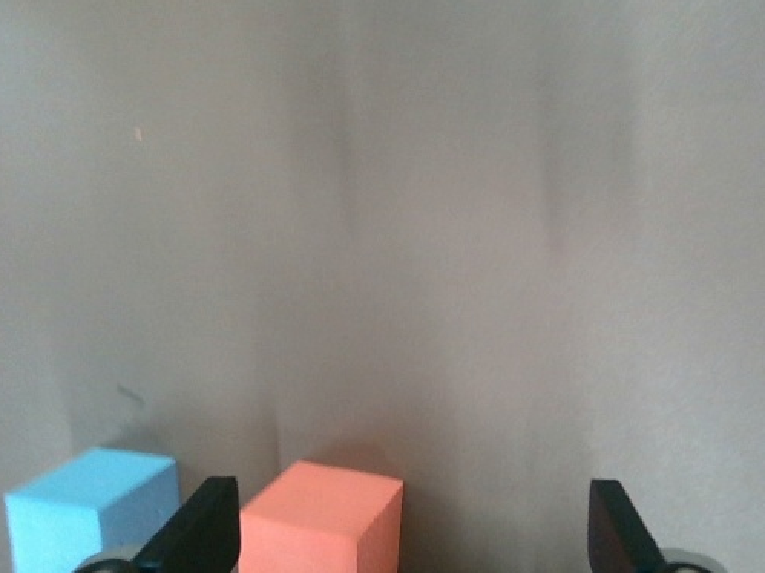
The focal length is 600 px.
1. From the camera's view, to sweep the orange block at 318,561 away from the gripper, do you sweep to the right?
no
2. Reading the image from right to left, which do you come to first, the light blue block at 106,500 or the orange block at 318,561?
the orange block
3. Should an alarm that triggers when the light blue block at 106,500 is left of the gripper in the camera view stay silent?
no
